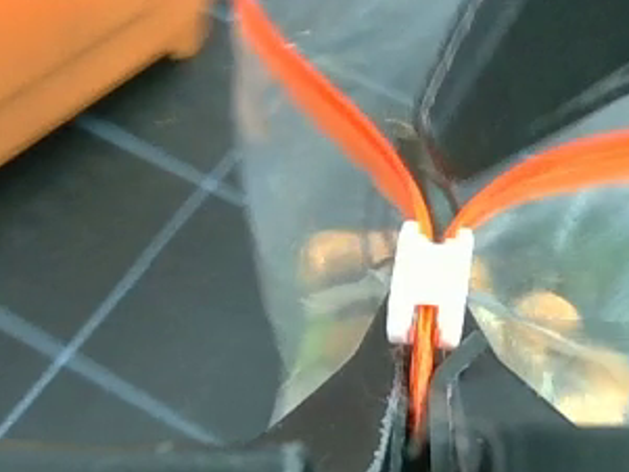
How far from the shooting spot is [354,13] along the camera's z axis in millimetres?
502

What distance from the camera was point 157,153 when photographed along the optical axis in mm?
446

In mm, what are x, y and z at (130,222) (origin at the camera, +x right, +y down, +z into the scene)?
(-89, -7, 424)

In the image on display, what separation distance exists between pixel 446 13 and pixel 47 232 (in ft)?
0.863

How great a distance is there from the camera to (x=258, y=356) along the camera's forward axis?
38.4 cm

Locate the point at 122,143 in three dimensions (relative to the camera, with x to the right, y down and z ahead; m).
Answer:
(-0.099, -0.049, 0.450)

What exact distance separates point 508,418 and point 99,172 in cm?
38.1

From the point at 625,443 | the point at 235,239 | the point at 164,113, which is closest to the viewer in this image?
the point at 625,443

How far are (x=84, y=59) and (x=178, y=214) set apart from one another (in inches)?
3.37

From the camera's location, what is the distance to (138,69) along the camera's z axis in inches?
18.76

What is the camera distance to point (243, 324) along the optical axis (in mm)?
392

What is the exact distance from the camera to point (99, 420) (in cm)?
37.1

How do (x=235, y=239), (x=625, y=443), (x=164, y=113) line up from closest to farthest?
1. (x=625, y=443)
2. (x=235, y=239)
3. (x=164, y=113)

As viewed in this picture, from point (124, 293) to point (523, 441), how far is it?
0.382 meters

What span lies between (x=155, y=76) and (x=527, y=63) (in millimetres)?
396

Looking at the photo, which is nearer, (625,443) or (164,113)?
(625,443)

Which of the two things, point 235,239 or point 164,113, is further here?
point 164,113

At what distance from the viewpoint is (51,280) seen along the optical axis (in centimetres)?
40.8

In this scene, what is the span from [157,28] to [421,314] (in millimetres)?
354

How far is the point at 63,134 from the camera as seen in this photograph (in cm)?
45.3

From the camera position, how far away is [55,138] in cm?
45.2

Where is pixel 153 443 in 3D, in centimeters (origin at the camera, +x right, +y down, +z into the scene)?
(-6.6, 8.8, 36.5)
